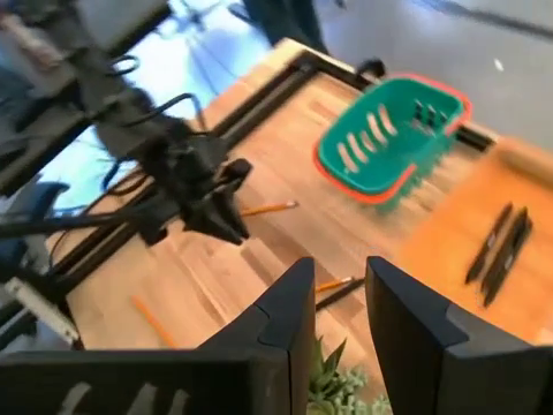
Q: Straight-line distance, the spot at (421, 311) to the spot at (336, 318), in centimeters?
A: 49.8 cm.
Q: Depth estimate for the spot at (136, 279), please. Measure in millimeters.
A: 738 mm.
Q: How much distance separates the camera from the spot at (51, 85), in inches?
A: 39.6 in.
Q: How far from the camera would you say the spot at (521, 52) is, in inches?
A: 70.3 in.
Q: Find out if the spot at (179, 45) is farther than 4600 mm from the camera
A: No.
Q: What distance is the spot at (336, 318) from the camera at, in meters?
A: 0.542 m.
